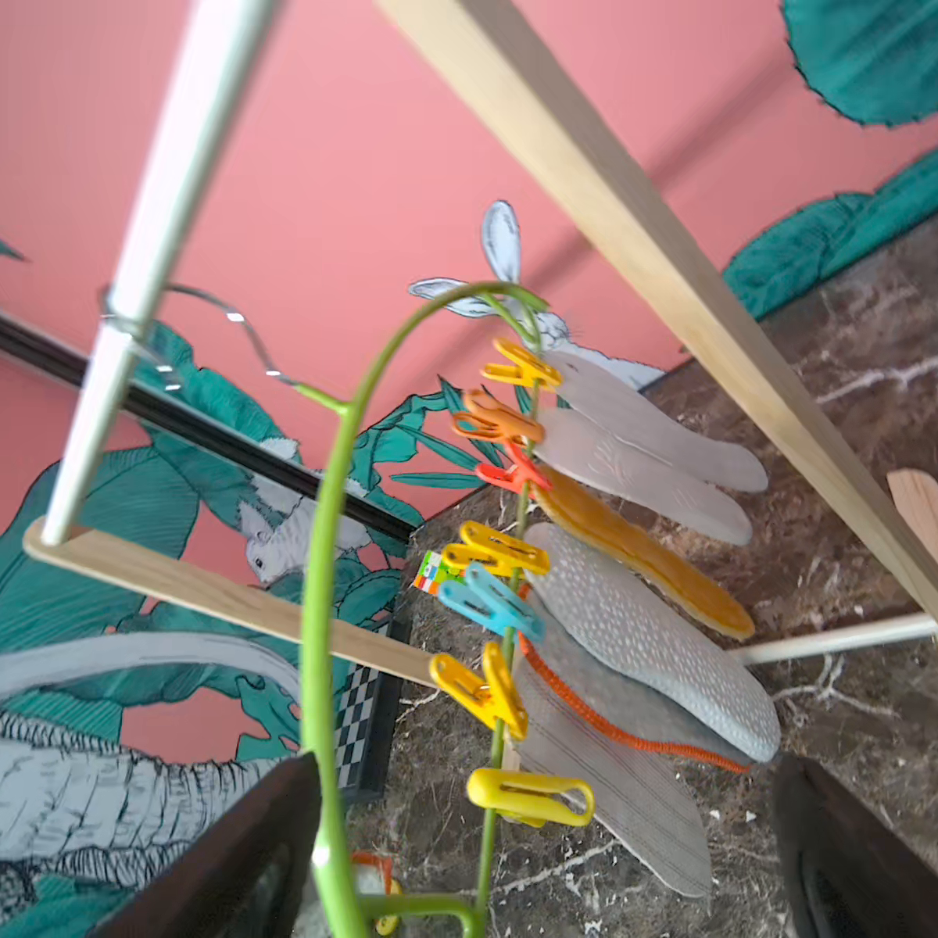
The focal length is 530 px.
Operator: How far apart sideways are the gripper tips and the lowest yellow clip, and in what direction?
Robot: 0.2 inches to the left
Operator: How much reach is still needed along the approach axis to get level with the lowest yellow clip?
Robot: 2.9 inches
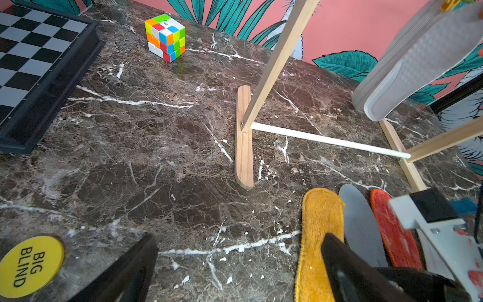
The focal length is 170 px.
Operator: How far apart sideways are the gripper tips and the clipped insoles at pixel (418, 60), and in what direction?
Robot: 12.8 inches to the right
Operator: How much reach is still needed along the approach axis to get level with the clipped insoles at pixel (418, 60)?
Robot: 10.8 inches
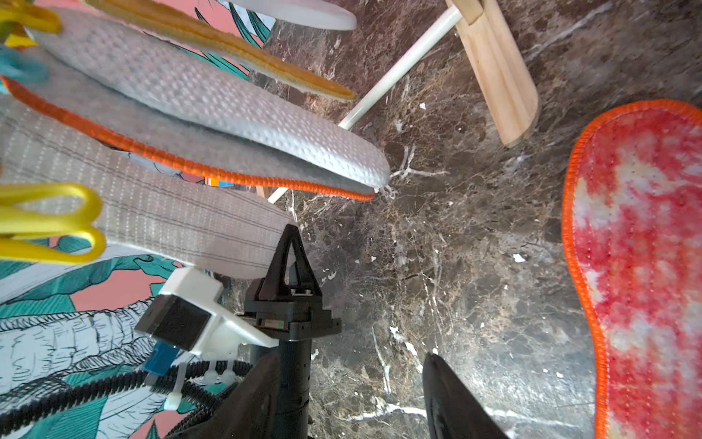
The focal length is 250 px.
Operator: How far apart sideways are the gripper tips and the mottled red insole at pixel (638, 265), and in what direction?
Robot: 6.6 inches to the right
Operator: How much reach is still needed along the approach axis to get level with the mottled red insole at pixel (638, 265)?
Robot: 2.2 inches
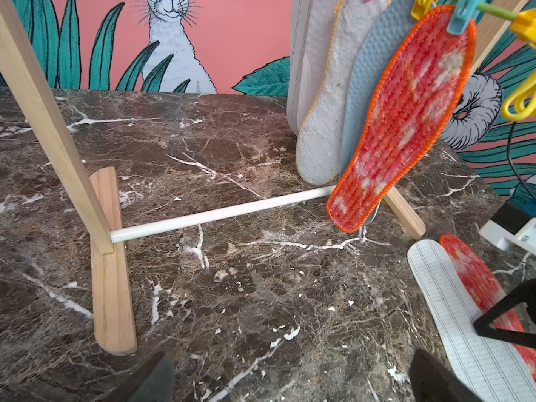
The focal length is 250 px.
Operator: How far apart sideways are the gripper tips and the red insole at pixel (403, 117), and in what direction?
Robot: 4.4 inches to the right
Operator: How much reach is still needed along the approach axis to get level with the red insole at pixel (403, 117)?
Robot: 7.9 inches
